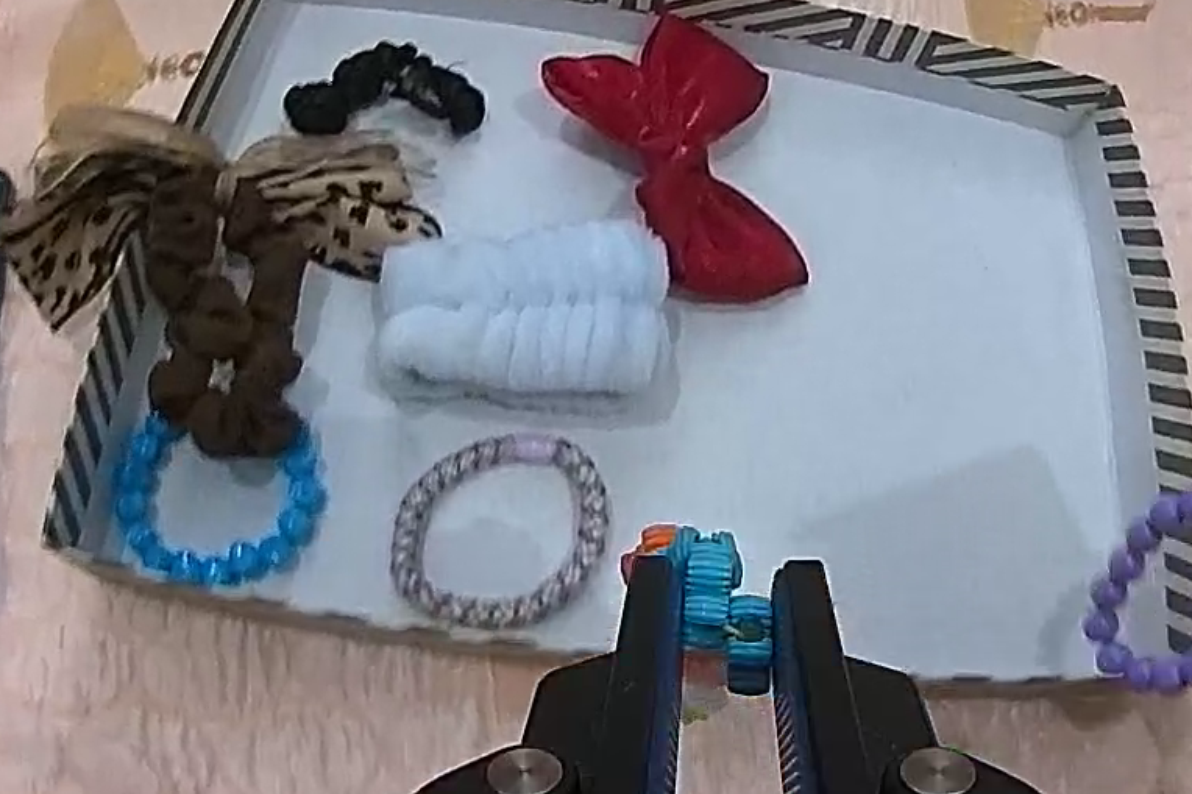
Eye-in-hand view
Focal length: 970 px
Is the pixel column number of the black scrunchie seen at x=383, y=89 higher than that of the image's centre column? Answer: no
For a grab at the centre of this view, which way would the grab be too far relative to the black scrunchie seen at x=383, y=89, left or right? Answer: right
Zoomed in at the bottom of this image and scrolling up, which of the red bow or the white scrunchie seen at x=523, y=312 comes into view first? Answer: the white scrunchie
